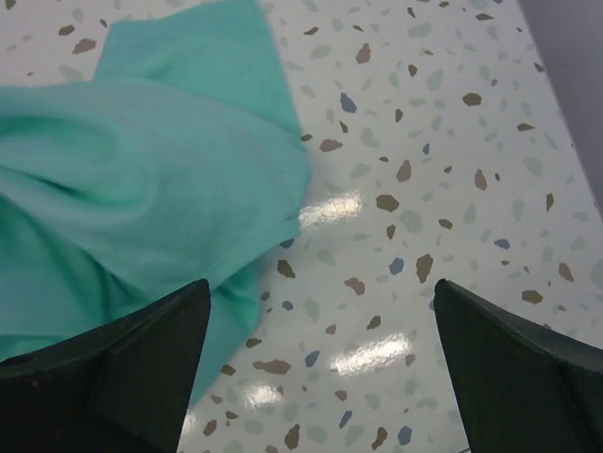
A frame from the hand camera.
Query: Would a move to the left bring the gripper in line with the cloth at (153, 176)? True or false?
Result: true
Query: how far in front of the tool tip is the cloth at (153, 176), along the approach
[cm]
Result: roughly 10 cm
